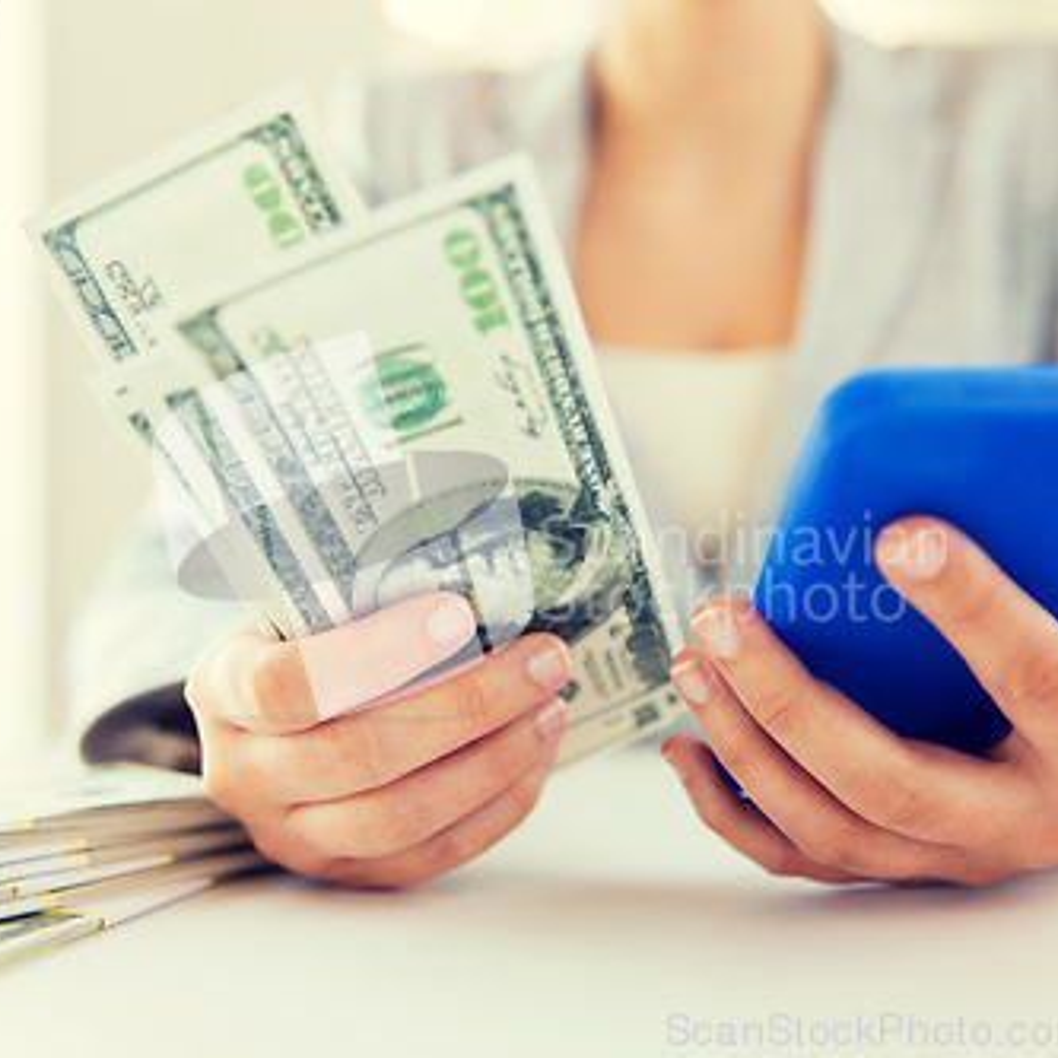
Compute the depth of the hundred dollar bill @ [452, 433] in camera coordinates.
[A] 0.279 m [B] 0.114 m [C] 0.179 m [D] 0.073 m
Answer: A
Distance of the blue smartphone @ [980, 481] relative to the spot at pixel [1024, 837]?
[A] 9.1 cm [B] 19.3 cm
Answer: A
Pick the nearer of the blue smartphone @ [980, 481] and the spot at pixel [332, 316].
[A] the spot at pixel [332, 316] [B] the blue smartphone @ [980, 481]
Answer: B
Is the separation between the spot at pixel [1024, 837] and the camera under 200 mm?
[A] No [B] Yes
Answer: A
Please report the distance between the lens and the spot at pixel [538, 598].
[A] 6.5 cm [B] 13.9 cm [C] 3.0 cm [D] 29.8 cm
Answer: D
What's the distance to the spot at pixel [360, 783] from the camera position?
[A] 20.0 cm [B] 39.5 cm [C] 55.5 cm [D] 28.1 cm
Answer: D
